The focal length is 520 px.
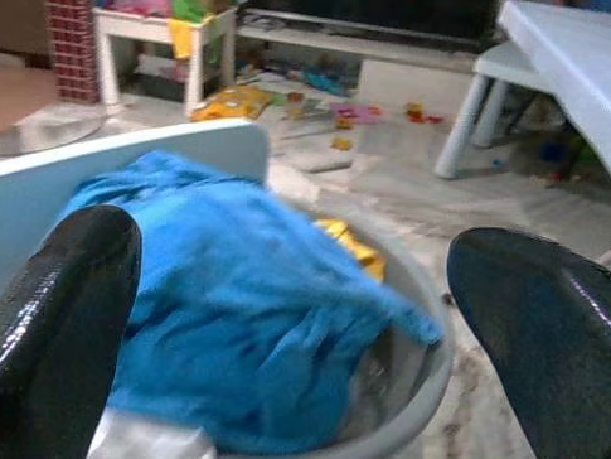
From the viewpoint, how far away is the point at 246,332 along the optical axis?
320 mm

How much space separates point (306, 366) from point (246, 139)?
0.317m

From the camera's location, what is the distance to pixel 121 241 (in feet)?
0.285

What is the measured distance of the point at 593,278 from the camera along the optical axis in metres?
0.076

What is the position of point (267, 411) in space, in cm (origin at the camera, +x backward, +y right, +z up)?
(-32.4, -2.4, -11.4)

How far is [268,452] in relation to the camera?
1.045 feet

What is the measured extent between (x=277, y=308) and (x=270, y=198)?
10.6 cm

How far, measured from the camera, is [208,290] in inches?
12.12

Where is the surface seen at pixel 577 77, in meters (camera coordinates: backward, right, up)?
(-0.611, 0.315, 0.177)

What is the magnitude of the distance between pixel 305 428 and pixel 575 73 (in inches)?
20.90

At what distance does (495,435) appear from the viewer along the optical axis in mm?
1027

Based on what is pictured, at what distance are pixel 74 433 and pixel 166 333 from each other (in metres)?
0.232

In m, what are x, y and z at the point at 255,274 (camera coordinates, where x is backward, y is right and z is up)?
(-0.330, -0.033, -0.029)

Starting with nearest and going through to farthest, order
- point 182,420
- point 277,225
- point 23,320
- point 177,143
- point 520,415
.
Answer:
point 23,320 < point 520,415 < point 182,420 < point 277,225 < point 177,143

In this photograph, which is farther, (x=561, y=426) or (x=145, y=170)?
(x=145, y=170)

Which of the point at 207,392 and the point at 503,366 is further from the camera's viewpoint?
the point at 207,392

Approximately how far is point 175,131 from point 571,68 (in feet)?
1.591

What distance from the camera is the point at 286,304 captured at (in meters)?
0.334

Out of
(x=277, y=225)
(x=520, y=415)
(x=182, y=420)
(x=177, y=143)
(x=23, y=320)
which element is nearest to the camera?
(x=23, y=320)

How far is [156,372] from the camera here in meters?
0.294

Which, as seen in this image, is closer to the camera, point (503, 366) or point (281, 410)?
point (503, 366)

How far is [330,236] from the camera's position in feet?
1.311
